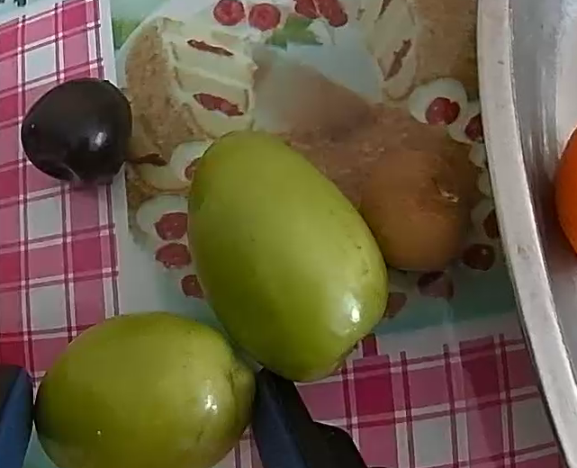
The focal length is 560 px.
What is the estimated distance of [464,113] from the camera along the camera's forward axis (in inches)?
5.49

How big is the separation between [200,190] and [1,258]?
0.075 metres

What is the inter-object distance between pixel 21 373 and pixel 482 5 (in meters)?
0.125

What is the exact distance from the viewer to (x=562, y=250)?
0.382ft

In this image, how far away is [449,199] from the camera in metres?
0.113

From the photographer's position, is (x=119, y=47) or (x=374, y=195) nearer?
(x=374, y=195)

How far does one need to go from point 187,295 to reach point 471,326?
0.071 m

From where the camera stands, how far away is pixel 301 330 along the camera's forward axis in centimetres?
10.3

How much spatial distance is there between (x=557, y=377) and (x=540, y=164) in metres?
0.049

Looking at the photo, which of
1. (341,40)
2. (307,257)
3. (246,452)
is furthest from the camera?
(341,40)

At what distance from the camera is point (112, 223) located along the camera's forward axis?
14.5 centimetres

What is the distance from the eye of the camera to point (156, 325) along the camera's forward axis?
10.5cm

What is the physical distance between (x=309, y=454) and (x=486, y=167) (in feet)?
0.283

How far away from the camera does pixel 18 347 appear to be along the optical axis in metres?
0.140

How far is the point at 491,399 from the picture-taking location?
12.3 centimetres

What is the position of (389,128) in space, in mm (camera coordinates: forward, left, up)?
(141, -27, 27)

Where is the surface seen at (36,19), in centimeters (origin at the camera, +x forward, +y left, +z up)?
(16.3, 8.2, 7.4)

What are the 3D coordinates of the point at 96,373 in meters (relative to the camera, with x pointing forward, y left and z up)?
(0.100, 0.036, -0.027)

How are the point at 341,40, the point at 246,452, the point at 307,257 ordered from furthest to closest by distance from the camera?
the point at 341,40 → the point at 246,452 → the point at 307,257

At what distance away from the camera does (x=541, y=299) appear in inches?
3.75

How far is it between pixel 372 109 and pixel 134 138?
0.066 m

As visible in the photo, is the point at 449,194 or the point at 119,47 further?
the point at 119,47

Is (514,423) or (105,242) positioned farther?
(105,242)
